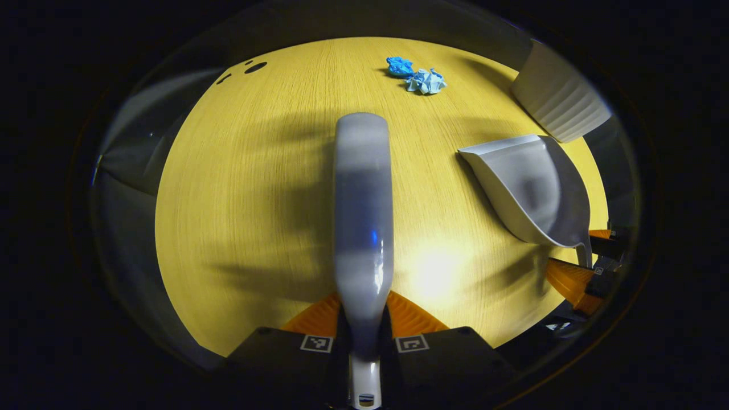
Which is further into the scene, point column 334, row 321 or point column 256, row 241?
Point column 256, row 241.
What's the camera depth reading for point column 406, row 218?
~15.9 centimeters.
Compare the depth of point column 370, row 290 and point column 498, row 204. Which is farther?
Point column 498, row 204.
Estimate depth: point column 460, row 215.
~15.9 centimeters.
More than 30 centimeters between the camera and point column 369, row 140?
No.
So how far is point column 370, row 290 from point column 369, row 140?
~11.4 centimeters.
